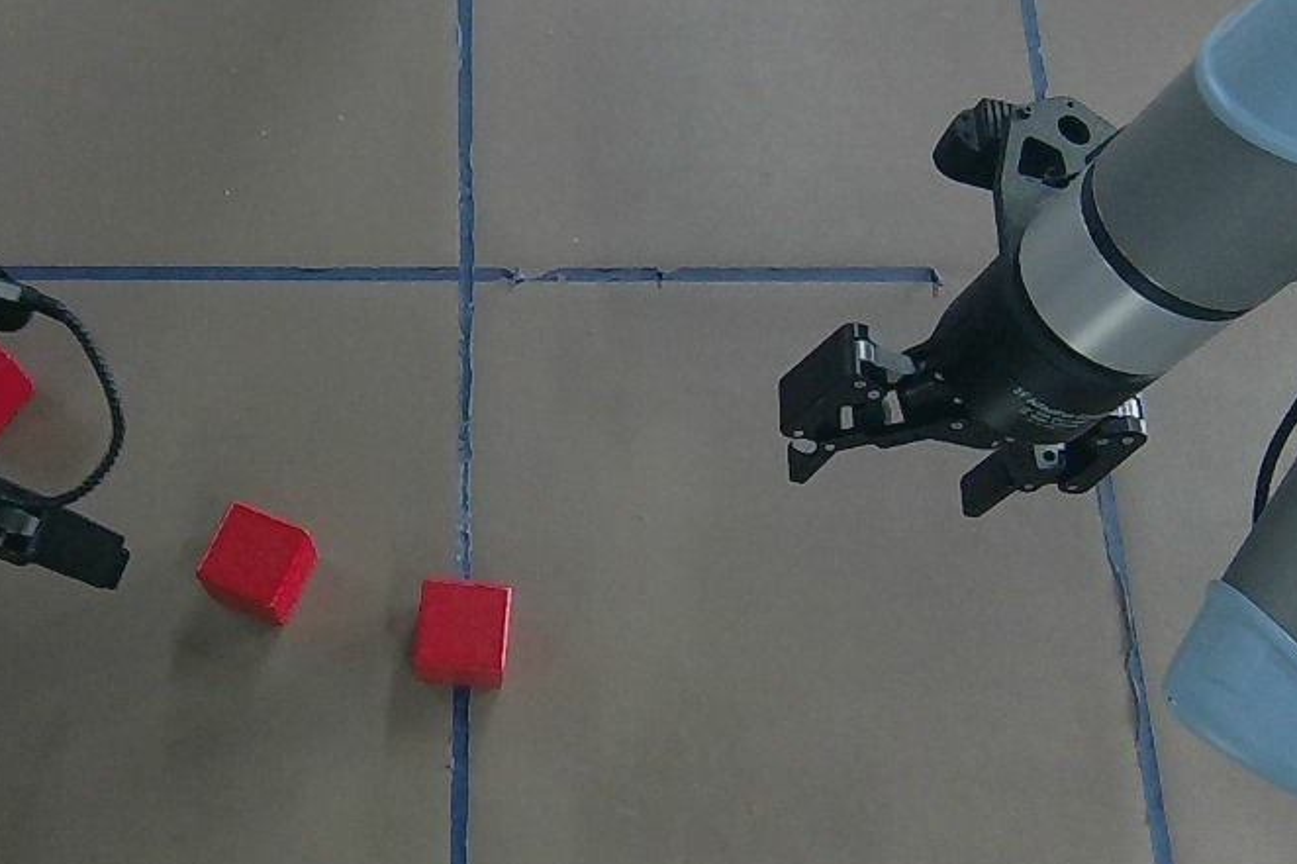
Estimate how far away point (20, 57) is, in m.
0.955
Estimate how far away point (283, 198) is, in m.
0.919
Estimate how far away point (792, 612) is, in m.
0.819
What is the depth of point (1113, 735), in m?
0.794
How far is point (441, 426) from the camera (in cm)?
86.0
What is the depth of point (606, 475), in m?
0.852
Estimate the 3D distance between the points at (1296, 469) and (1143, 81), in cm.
58.7
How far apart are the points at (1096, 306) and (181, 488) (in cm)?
55.0
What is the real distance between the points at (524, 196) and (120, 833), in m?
0.473
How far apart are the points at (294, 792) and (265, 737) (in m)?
0.036
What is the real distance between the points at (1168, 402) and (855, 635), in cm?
25.7
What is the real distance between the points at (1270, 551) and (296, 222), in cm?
62.6
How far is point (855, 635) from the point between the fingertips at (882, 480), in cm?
18.0
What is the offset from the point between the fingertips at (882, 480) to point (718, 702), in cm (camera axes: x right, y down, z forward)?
-5.9, 13.3, 13.0
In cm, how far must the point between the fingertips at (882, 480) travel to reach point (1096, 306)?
19.9
